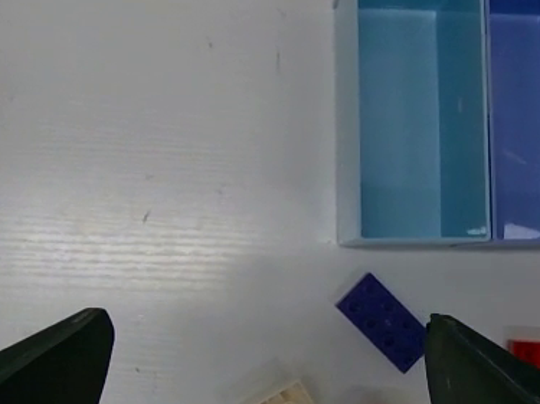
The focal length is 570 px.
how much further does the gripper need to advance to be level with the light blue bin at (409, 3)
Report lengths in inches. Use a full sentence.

Measured along the approach axis, the fingertips are short of the light blue bin at (409, 3) by 11.2 in.

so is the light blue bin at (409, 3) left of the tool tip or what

No

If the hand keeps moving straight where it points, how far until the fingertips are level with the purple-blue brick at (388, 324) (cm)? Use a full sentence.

Along the gripper's pointing direction, the purple-blue brick at (388, 324) lies ahead of the fingertips by 11.9 cm.

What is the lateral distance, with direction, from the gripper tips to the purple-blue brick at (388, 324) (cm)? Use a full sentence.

Lining my fingers up with the purple-blue brick at (388, 324) takes a sideways move of 7.2 cm to the right.

